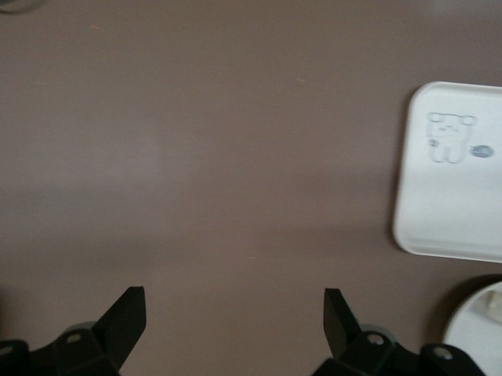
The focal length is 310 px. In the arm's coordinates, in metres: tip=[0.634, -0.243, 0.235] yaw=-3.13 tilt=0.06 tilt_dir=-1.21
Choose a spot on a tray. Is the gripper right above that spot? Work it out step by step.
Tray: at (455, 188)
Spot straight below the gripper: (249, 231)
Offset right in the picture ≈ 0.271 m
Offset up in the picture ≈ 0.051 m
Picture right, in the arm's axes = (cos(yaw), sin(yaw)) = (cos(-3.13), sin(-3.13)) = (-1.000, -0.012)
Picture up, in the arm's axes = (-sin(yaw), cos(yaw)) = (0.012, -1.000)
Move = offset right × picture right + offset up × picture up = 0.271 × (-1.000, -0.012) + 0.051 × (0.012, -1.000) = (-0.270, -0.054) m
Goal = tip + move = (0.634, -0.243) + (-0.270, -0.054) = (0.364, -0.297) m
Length of the move = √((-0.270)² + (-0.054)²) = 0.275 m
Lined up (within 0.02 m)? 0.275 ≥ 0.02, so no
